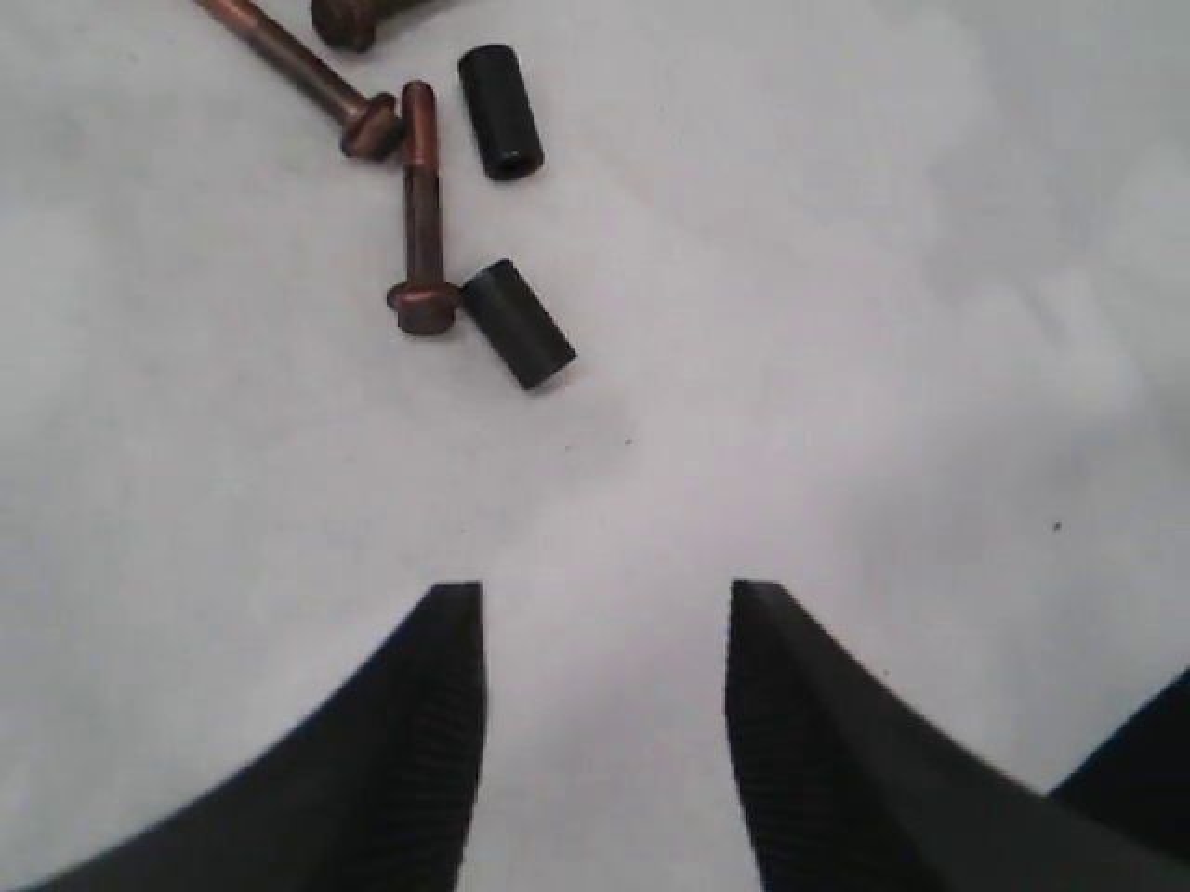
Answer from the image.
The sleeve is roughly 0.7 inches across.
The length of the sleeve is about 1.4 inches.
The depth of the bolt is 10.3 inches.
